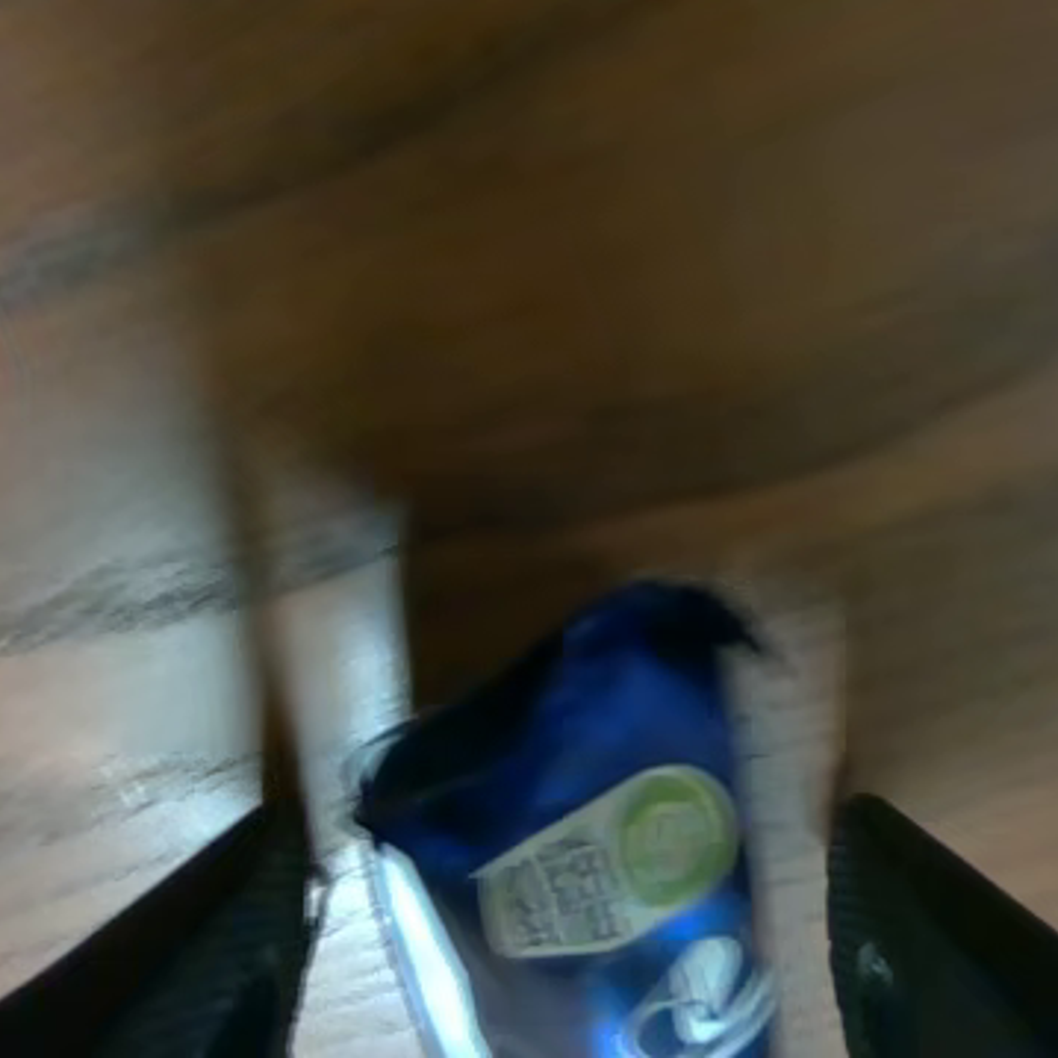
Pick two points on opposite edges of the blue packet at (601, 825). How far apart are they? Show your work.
Real size: about 2.9 cm
Edge pixels: (374, 840), (739, 816)
Size in pixels = sqrt((739 - 374)^2 + (840 - 816)^2) = 366 px
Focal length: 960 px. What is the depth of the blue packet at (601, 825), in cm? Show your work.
Distance = focal length * real size / size in pixels = 960 * 2.9 / 366 = 7.6 cm
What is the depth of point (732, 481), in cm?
8.3
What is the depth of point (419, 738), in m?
0.076
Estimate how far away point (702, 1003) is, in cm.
7.6
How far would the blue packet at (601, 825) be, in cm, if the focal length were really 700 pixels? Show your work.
Distance = focal length * real size / size in pixels = 700 * 2.9 / 366 = 5.5 cm
